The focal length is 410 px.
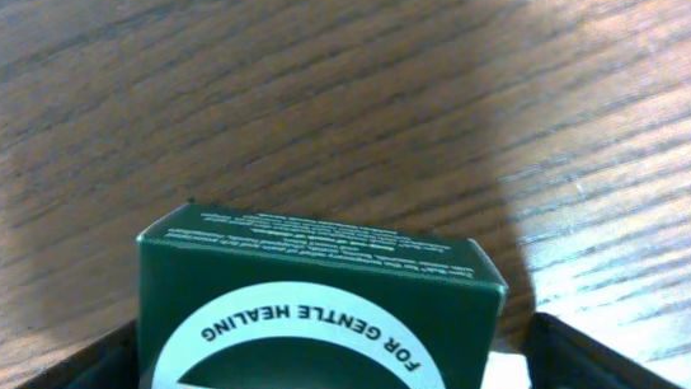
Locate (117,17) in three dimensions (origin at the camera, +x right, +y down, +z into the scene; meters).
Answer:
(-0.050, -0.039, 0.087)

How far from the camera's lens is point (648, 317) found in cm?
9.8

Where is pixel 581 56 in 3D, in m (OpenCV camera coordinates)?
(0.049, -0.029, 0.086)

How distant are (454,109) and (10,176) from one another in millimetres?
105

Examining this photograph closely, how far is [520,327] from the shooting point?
99 mm

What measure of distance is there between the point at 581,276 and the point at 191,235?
86mm

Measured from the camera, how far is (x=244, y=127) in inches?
3.62

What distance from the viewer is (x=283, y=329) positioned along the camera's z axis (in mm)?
71

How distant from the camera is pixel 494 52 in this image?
0.283 feet

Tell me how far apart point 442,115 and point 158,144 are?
2.54 inches

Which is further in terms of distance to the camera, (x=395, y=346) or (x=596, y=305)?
(x=596, y=305)

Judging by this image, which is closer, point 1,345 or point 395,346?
point 395,346

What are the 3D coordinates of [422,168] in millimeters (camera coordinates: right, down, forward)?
(17, -6, 92)

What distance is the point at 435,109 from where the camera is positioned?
0.089 metres

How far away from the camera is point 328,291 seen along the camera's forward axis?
6.9 cm

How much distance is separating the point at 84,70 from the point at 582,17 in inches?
4.23

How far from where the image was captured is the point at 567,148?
9.0cm

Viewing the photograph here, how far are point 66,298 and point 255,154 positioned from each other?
63 mm

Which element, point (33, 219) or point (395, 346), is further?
point (33, 219)

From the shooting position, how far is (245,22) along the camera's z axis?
8.7 cm

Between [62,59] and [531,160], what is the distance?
0.350 ft
